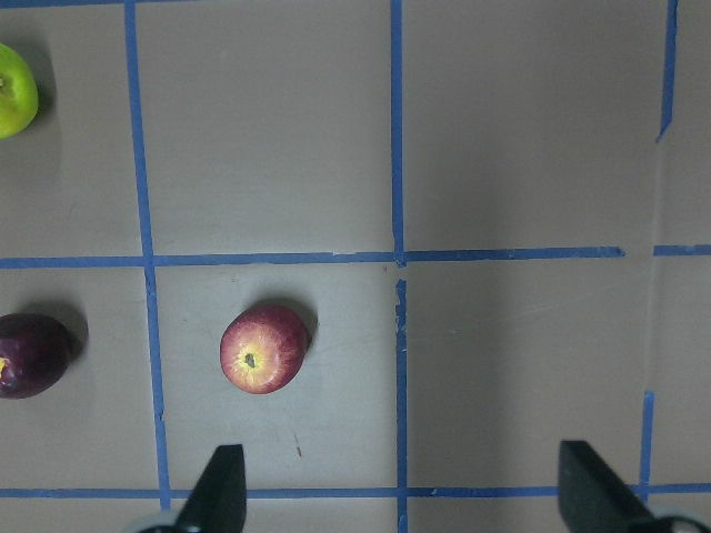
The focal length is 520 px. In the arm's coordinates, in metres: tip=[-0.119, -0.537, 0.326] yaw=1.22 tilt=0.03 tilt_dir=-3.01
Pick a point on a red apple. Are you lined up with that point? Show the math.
Red apple: pixel (264, 343)
Going straight down, the gripper lands at: (379, 298)
Error right in the image ≈ -0.098 m
Error up in the image ≈ -0.028 m
Image right, in the arm's axes = (cos(yaw), sin(yaw)) = (cos(1.22), sin(1.22)) = (0.344, 0.939)
Image up, in the arm's axes = (-sin(yaw), cos(yaw)) = (-0.939, 0.344)
Move = error right * image right + error up * image up = -0.098 * (0.344, 0.939) + (-0.028) * (-0.939, 0.344) = (-0.007, -0.102) m
Target = tip + move = (-0.119, -0.537) + (-0.007, -0.102) = (-0.126, -0.639) m
Length of the move = sqrt((-0.007)^2 + (-0.102)^2) = 0.102 m
Lined up (within 0.02 m)? 0.102 >= 0.02, so no
